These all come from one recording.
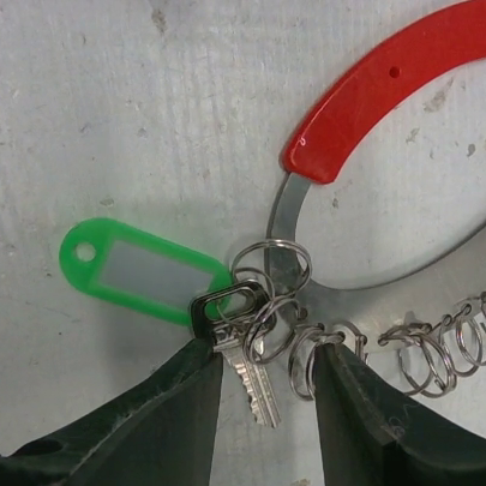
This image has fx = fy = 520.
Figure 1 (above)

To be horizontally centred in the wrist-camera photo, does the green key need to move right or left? right
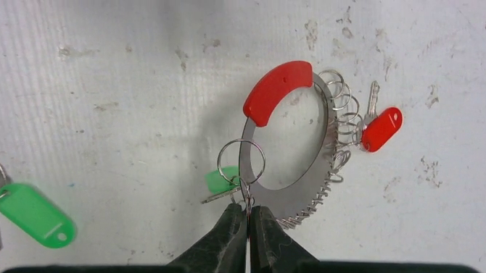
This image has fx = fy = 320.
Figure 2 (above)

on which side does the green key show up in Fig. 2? left
